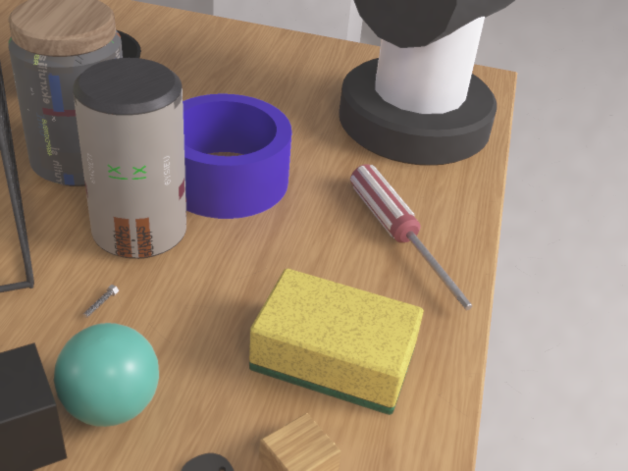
The sponge @ (335, 340) is at a depth of eighteen inches.
Between the can @ (132, 155) and the ball @ (106, 374), the one more in the foreground is the ball.
Measured from the camera, the bolt @ (101, 300) is twenty inches away.
Of the surface at (439, 109) and the surface at (363, 296), the one with the larger depth is the surface at (439, 109).
From the camera's viewpoint, the closer of the surface at (403, 113) and the surface at (233, 438) is the surface at (233, 438).
